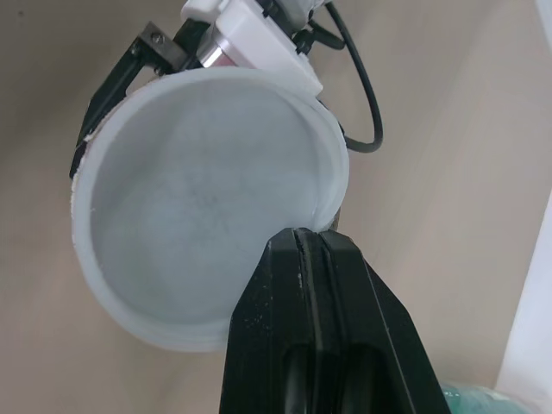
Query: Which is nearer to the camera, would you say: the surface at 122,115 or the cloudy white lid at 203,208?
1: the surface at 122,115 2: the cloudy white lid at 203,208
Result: 1
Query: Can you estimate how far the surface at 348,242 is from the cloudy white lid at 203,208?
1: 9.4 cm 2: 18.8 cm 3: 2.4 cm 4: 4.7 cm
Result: 4
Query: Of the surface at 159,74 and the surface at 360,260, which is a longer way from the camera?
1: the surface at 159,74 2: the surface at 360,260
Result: 1
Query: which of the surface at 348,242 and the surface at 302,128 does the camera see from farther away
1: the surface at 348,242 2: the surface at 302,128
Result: 2
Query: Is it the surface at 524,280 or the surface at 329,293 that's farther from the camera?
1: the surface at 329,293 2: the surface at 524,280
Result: 2
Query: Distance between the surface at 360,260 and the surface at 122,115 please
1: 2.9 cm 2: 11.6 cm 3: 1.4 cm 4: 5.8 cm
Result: 4
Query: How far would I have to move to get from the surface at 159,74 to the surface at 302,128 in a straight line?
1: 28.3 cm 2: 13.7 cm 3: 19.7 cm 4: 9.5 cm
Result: 4
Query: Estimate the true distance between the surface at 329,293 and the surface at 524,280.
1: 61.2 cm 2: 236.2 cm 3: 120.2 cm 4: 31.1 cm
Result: 1
